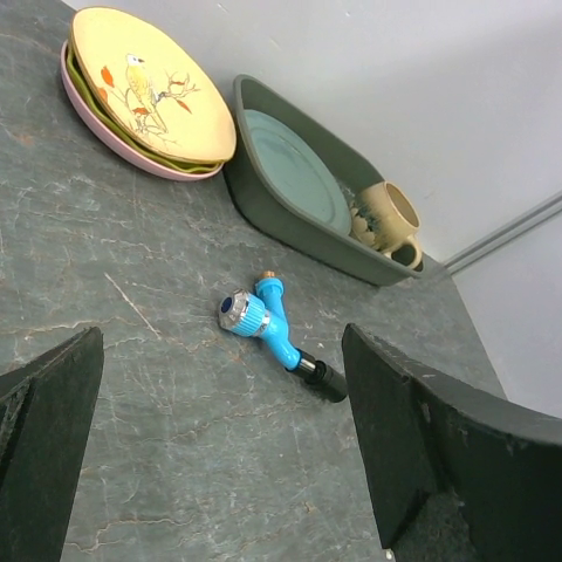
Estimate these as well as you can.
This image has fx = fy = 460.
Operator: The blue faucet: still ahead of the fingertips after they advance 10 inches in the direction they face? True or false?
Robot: False.
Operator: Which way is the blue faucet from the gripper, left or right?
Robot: Right.
